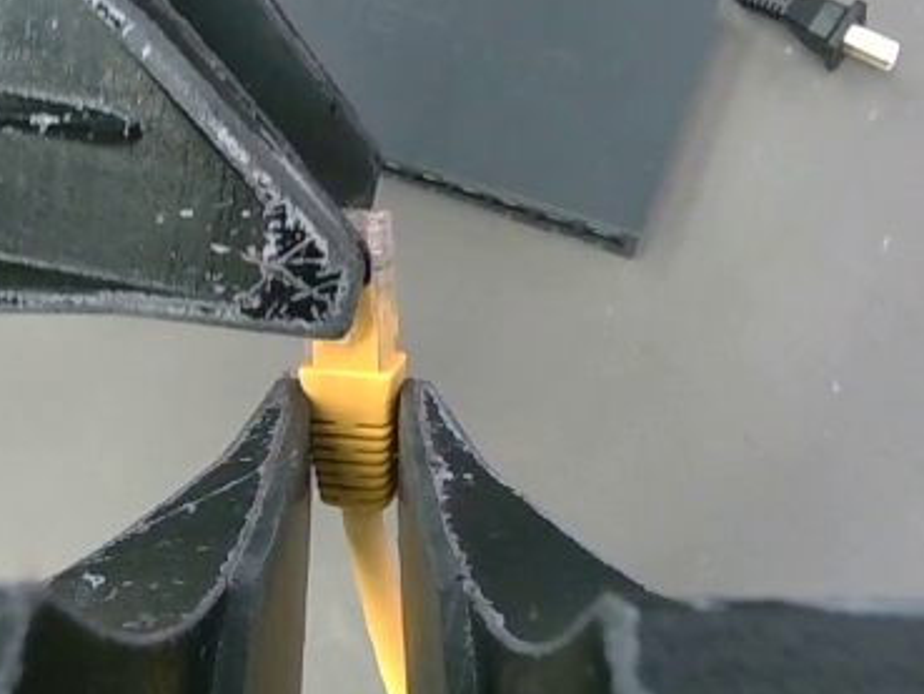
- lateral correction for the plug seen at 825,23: right
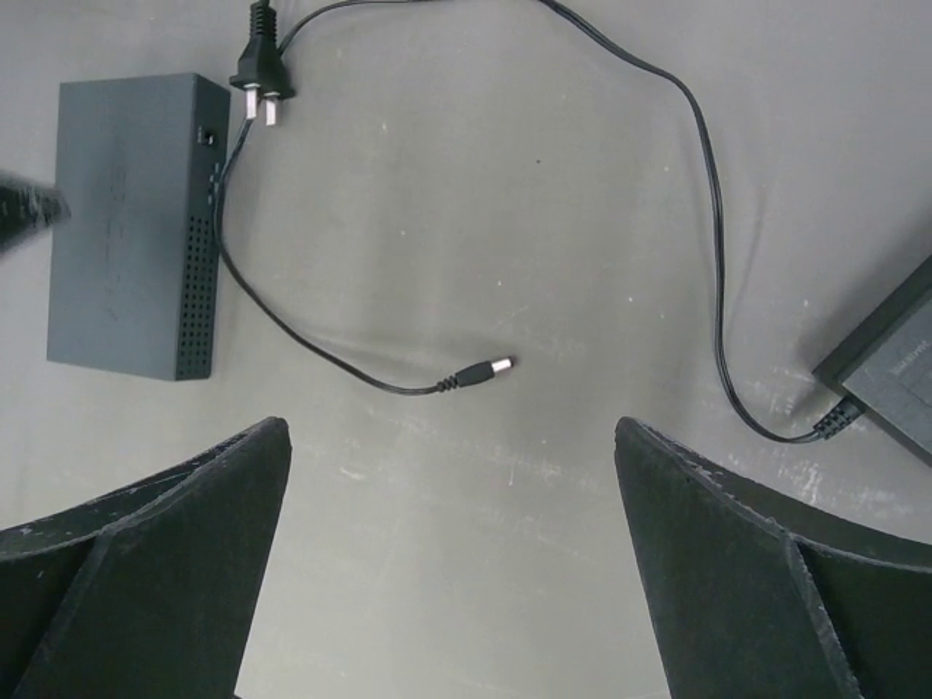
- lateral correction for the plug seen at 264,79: left
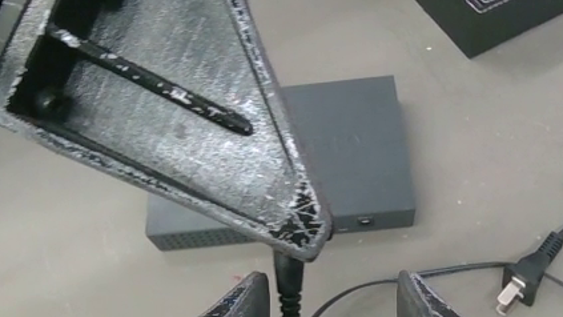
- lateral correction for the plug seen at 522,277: right
